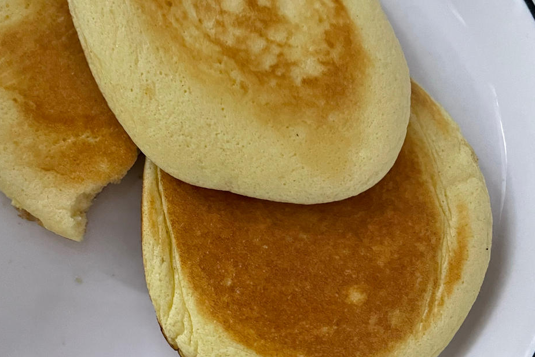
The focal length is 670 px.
<question>Depth estimate for the pancake at column 322, row 274, please.
[a] 18.0cm
[b] 4.7cm
[c] 7.4cm
[d] 11.5cm</question>
<answer>a</answer>
<question>Can you tell how far the spot at column 301, row 2 is from the camera?
[a] 93.9cm
[b] 30.2cm
[c] 17.1cm
[d] 53.2cm</question>
<answer>c</answer>
<question>How far is it from the spot at column 447, row 6 over to the pancake at column 322, row 274?
[a] 9.1cm
[b] 5.1cm</question>
<answer>a</answer>
<question>Find the distance between the spot at column 522, row 239 and the camera.
[a] 29.5cm
[b] 19.2cm</question>
<answer>b</answer>
<question>Has the spot at column 447, row 6 got more than 8.9cm of space between it and the camera?
[a] No
[b] Yes</question>
<answer>b</answer>
<question>What's the depth to the spot at column 159, row 205?
[a] 18.3cm
[b] 9.9cm</question>
<answer>a</answer>
